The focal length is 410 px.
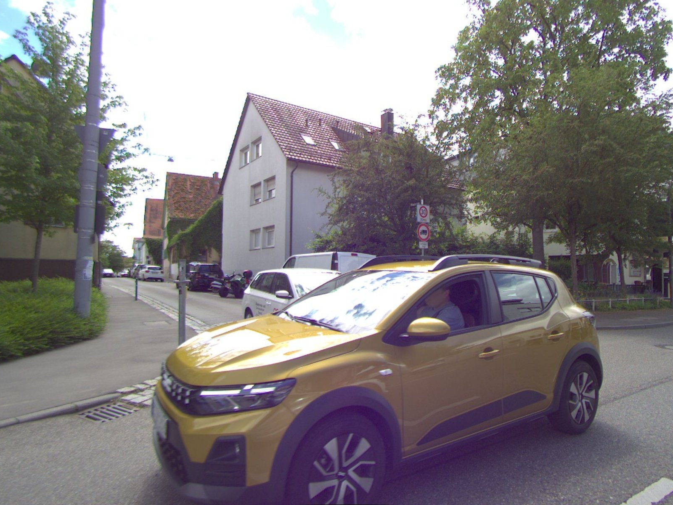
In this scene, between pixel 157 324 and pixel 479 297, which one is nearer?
pixel 479 297

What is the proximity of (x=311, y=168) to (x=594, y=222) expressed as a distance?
1444 centimetres

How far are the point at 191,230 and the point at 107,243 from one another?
11880 mm

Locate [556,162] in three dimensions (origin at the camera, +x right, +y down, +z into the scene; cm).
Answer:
(771, -304, 1428)

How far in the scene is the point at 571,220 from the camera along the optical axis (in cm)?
1455

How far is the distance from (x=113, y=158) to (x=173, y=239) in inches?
1125

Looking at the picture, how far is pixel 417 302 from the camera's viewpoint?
15.2 feet

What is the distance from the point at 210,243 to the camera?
40589mm

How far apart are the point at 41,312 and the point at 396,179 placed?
10913 mm

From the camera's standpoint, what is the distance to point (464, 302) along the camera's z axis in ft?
11.9

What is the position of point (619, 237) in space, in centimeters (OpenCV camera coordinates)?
(1112, -55, 1592)

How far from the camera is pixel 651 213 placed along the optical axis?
14.8 m

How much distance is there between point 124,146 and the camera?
13.9 m

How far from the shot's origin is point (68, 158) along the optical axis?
11.0 metres

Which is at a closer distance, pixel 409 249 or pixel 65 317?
pixel 65 317

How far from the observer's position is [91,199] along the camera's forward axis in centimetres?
907

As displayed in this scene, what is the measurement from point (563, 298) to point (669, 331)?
8446 millimetres

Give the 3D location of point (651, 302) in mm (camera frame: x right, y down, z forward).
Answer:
(12357, 1886, 15840)

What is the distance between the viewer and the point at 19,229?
52.0ft

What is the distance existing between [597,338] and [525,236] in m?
24.4

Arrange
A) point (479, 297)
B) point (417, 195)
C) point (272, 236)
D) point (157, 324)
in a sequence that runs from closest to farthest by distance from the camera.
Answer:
point (479, 297) < point (157, 324) < point (417, 195) < point (272, 236)

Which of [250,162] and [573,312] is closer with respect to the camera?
[573,312]

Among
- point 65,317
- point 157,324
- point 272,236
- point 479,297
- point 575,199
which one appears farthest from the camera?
point 272,236
